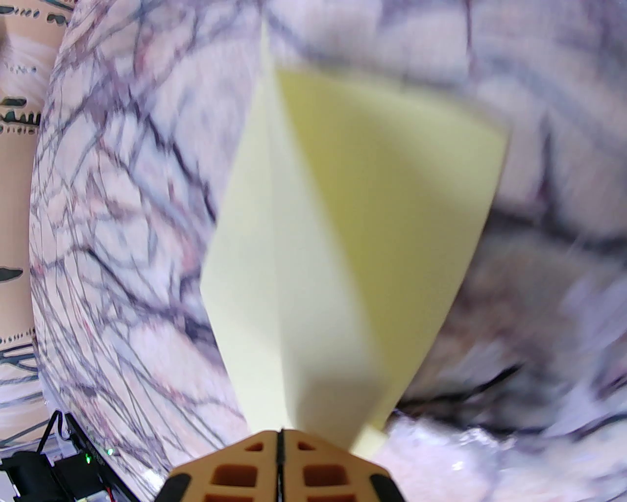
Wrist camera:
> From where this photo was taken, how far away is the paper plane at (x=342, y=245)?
About 4.3 inches from the camera.
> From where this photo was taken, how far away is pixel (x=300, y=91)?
About 4.4 inches from the camera.
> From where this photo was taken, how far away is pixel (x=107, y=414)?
About 10.0 inches from the camera.
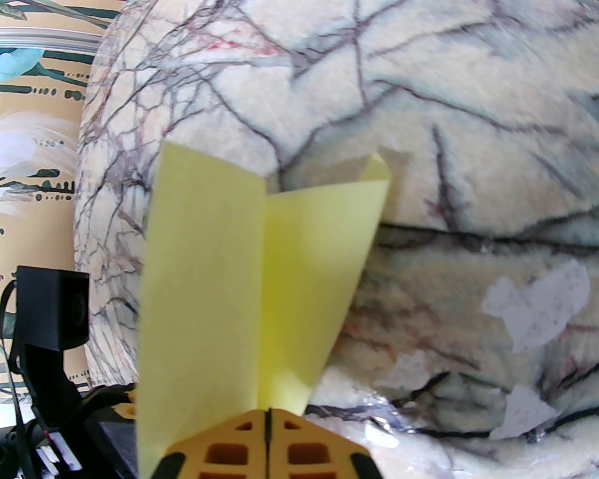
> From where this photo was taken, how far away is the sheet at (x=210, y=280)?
About 3.1 inches from the camera.
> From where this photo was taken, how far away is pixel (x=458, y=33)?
About 2.7 inches from the camera.
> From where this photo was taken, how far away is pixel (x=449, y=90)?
About 3.0 inches from the camera.
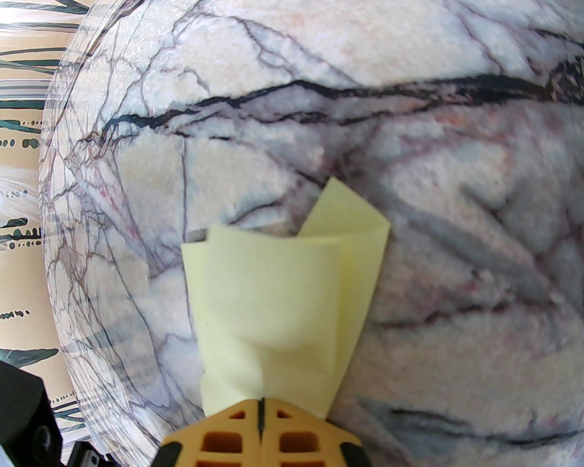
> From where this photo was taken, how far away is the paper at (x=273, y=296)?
About 3.3 inches from the camera.
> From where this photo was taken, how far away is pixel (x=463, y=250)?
About 2.0 inches from the camera.
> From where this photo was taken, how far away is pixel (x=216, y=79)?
About 3.7 inches from the camera.
